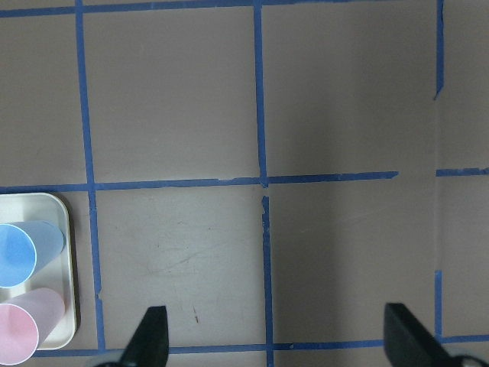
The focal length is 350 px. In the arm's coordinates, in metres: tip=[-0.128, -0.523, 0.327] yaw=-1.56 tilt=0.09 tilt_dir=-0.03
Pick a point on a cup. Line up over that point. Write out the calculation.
Cup: at (24, 255)
Going straight down, the gripper lands at: (256, 219)
Offset right in the picture ≈ -0.316 m
Offset up in the picture ≈ -0.042 m
Picture right, in the arm's axes = (cos(yaw), sin(yaw)) = (cos(-1.56), sin(-1.56)) = (0.011, -1.000)
Picture up, in the arm's axes = (-sin(yaw), cos(yaw)) = (1.000, 0.011)
Move = offset right × picture right + offset up × picture up = -0.316 × (0.011, -1.000) + (-0.042) × (1.000, 0.011) = (-0.045, 0.316) m
Target = tip + move = (-0.128, -0.523) + (-0.045, 0.316) = (-0.173, -0.207) m
Distance to move = √((-0.045)² + 0.316²) = 0.319 m
Already lined up (within 0.02 m)? 0.319 ≥ 0.02, so no
